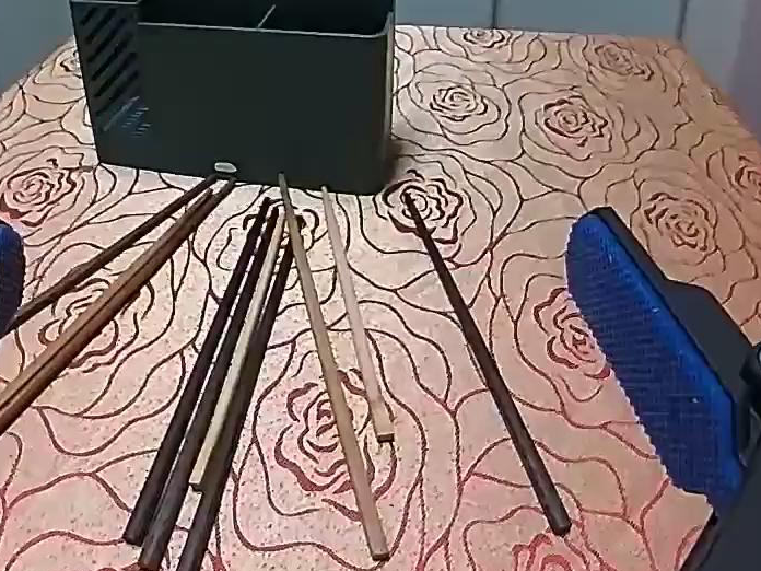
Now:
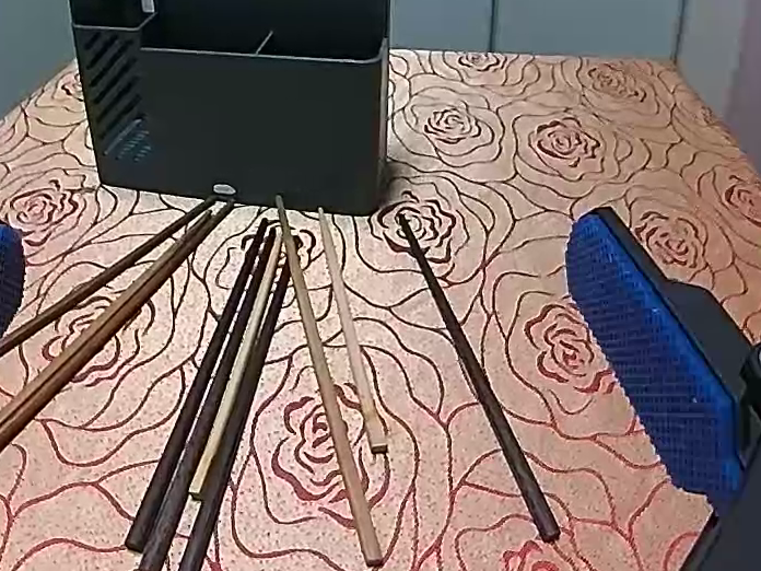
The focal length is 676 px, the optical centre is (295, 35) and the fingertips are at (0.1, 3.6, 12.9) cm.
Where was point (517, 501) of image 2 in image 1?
[526, 492]
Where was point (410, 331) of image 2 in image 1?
[416, 315]
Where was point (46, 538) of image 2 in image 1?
[42, 531]
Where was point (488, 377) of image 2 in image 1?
[496, 363]
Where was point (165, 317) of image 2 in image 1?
[165, 300]
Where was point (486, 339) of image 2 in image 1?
[494, 323]
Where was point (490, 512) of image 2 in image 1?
[499, 504]
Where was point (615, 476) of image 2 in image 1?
[626, 466]
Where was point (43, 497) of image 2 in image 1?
[39, 488]
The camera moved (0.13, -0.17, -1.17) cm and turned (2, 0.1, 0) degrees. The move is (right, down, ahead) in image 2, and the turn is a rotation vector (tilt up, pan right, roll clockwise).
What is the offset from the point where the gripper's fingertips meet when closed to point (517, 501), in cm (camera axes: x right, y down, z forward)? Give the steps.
Match in image 1: (526, 492)
Lens distortion: too large to triangulate
Estimated depth ≈ 22.9 cm
Right of the camera ≈ 9.6 cm
Down from the camera ≈ 20.1 cm
Offset = (right, down, depth) - fingertips = (9.6, 20.1, 22.9) - (0.1, 3.6, 12.9) = (9.5, 16.5, 10.0) cm
Between the fingers? no
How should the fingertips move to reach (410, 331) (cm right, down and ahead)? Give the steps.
Match in image 1: (416, 315)
Lens distortion: too large to triangulate
Estimated depth ≈ 34.0 cm
Right of the camera ≈ 6.3 cm
Down from the camera ≈ 16.2 cm
Offset = (right, down, depth) - fingertips = (6.3, 16.2, 34.0) - (0.1, 3.6, 12.9) = (6.2, 12.6, 21.1) cm
Between the fingers? no
